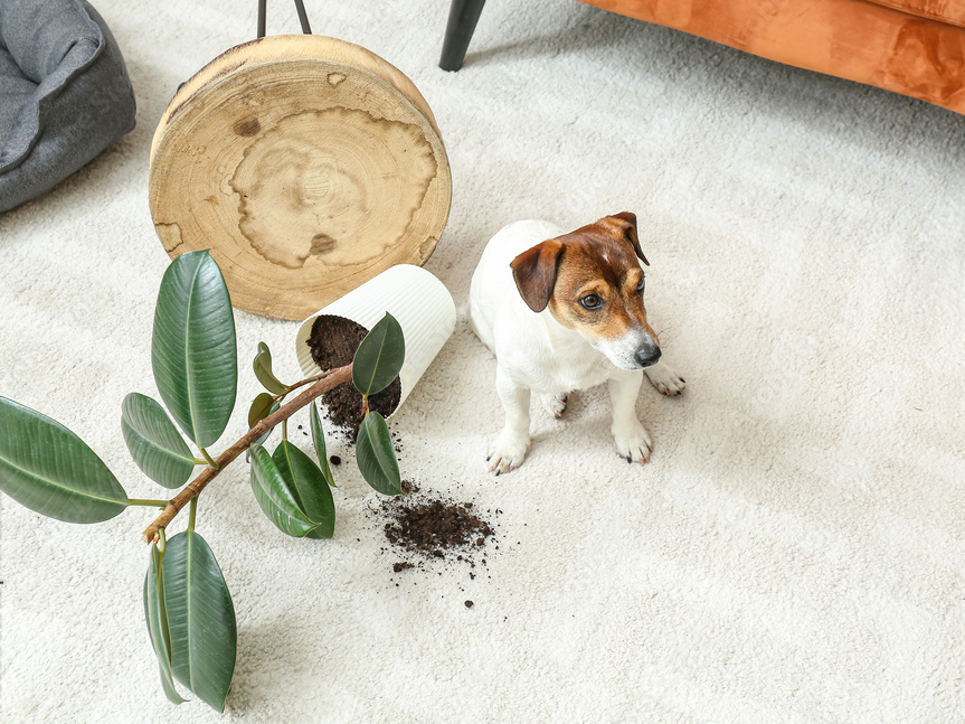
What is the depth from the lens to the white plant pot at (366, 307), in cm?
143.4
